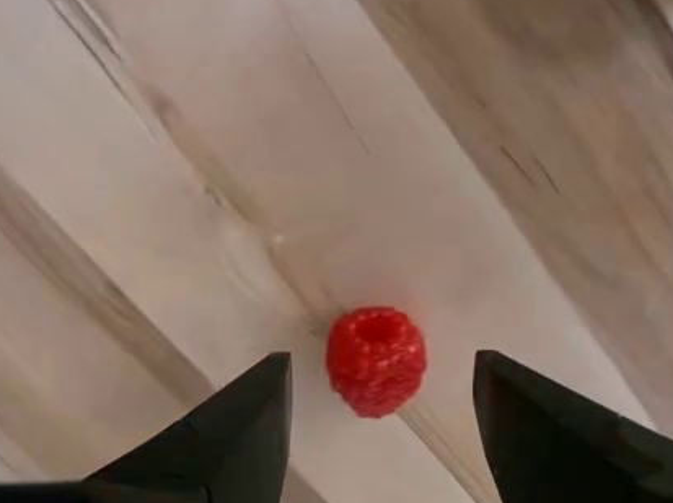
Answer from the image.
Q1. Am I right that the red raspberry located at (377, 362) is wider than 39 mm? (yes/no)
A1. no

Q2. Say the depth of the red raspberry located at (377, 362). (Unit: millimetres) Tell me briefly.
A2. 117 mm from the camera.

